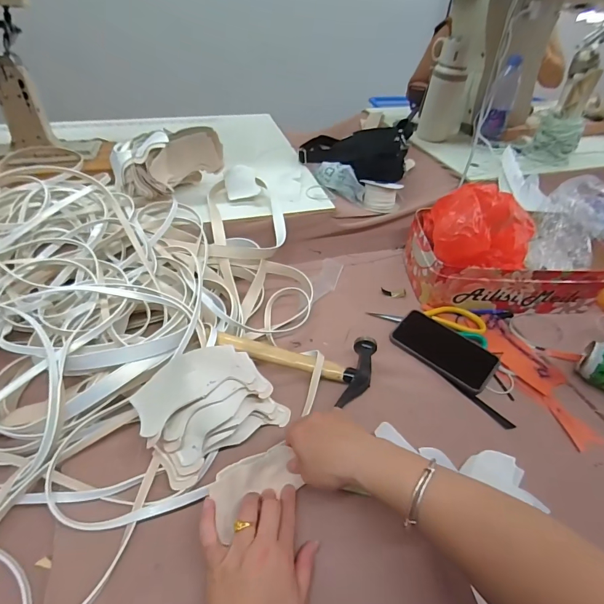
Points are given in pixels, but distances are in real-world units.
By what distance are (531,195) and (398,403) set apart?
63.2 centimetres

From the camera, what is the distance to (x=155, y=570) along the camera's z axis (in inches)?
14.15

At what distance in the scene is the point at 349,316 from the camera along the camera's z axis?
65.1 cm

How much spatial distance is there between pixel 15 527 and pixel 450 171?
0.945 m

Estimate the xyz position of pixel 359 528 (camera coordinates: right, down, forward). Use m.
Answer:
(0.058, 0.227, 0.383)

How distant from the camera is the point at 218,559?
0.333 m

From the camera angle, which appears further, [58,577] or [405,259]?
[405,259]

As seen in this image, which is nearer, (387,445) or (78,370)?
(387,445)

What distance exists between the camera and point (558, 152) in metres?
0.882

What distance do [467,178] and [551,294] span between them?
0.329m

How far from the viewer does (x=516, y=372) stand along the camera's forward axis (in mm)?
580

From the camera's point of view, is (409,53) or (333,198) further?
(409,53)

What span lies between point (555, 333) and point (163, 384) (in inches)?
24.44

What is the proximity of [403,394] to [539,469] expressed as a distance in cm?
19.1

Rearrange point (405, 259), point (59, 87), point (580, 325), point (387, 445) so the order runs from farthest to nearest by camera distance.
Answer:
point (59, 87) → point (405, 259) → point (580, 325) → point (387, 445)

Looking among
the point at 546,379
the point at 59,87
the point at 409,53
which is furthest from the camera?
the point at 409,53

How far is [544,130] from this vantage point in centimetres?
87.9

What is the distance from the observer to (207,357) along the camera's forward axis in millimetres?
437

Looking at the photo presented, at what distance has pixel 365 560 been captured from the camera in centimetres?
36.5

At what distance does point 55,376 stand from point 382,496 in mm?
370

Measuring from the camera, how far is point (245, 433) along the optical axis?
0.450m

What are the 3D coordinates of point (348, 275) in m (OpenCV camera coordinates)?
(0.089, -0.051, 0.728)

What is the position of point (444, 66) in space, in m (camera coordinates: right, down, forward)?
(0.328, -0.543, 0.877)
